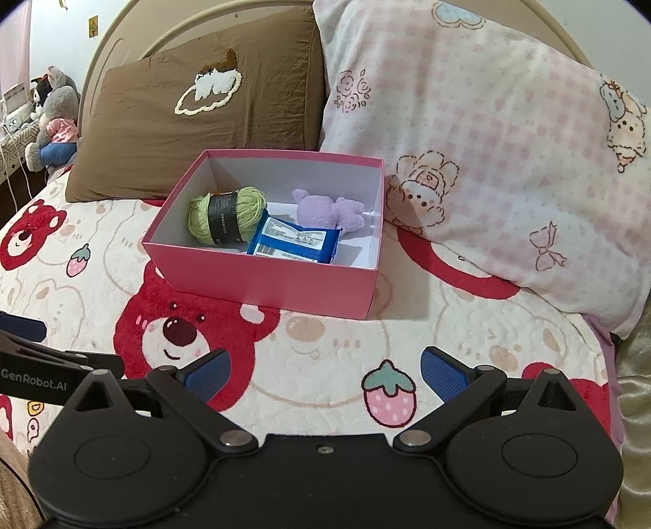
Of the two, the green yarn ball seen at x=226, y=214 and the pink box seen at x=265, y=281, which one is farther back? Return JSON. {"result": "green yarn ball"}
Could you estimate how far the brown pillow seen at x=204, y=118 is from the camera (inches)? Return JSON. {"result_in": 16.8}
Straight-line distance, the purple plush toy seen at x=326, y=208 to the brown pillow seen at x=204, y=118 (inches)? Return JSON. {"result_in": 10.4}
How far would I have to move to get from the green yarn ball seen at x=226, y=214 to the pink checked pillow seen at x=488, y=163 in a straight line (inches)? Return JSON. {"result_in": 14.2}
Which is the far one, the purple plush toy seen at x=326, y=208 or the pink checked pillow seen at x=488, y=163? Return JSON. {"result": "purple plush toy"}
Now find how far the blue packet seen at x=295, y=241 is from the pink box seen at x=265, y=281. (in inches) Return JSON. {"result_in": 3.6}
